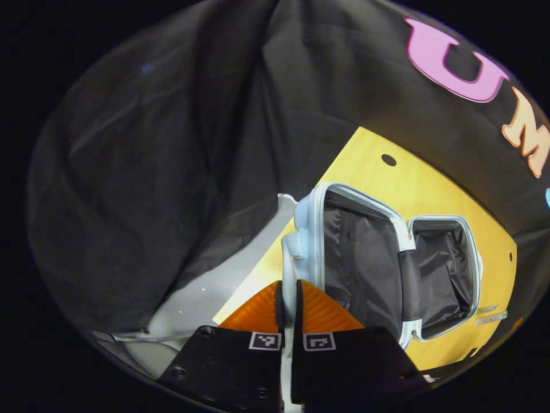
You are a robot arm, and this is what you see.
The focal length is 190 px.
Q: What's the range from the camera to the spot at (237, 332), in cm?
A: around 6.4 cm
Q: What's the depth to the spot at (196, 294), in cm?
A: around 82.3 cm
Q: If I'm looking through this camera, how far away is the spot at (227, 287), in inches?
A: around 33.4 in
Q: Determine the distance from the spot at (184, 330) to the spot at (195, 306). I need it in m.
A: around 0.197 m
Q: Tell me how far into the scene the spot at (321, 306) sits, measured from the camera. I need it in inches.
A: around 3.6 in
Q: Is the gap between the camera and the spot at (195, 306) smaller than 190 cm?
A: yes
